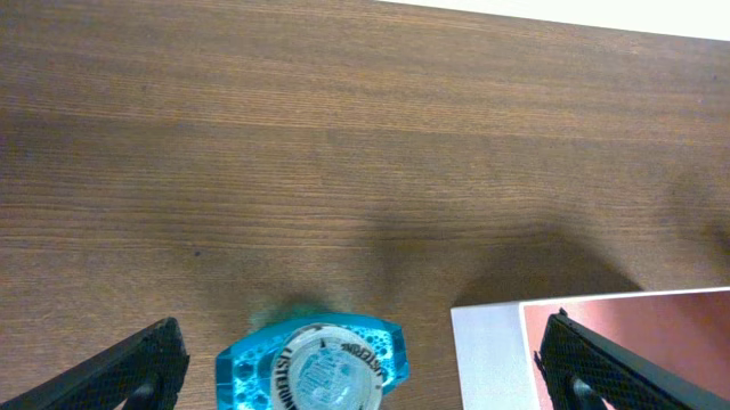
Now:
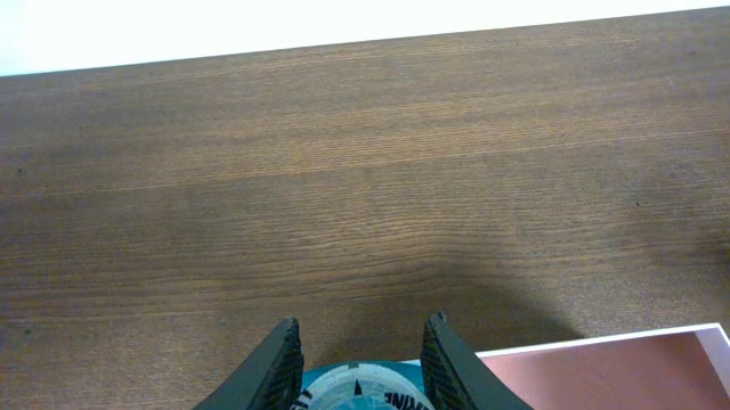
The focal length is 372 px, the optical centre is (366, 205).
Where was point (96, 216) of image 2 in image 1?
[241, 148]
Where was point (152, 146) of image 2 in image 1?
[284, 83]
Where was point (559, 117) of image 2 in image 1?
[624, 116]
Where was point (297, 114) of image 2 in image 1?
[419, 74]
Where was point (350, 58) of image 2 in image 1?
[461, 27]
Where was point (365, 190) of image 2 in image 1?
[485, 156]
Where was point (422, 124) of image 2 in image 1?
[525, 104]
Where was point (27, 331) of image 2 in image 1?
[199, 253]
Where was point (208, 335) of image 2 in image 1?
[369, 267]
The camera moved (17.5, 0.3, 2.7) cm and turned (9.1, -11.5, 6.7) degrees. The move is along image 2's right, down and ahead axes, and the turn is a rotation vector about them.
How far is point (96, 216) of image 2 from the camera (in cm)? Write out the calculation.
Same point in image 1: (241, 148)
Lens distortion: small
Without the rotation = (241, 148) rotated by (-9.1, 11.5, -6.7) degrees = (318, 219)
Shift in x = 318 - 96 = 222 px
Pixels from centre = 318 - 366 = -48 px
Depth = (focal length × move right - pixels from centre × move ahead) / shift = (372 × 17.5 - (-48) × 2.7) / 222 = (6510 - (-129.6)) / 222 = 6639.6 / 222 = 29.9 cm
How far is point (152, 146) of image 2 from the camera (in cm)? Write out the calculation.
Same point in image 1: (284, 83)
Lens distortion: small
Without the rotation = (284, 83) rotated by (-9.1, 11.5, -6.7) degrees = (352, 153)
Shift in x = 352 - 152 = 200 px
Pixels from centre = 352 - 366 = -14 px
Depth = (focal length × move right - pixels from centre × move ahead) / shift = (372 × 17.5 - (-14) × 2.7) / 200 = (6510 - (-37.8)) / 200 = 6547.8 / 200 = 32.7 cm
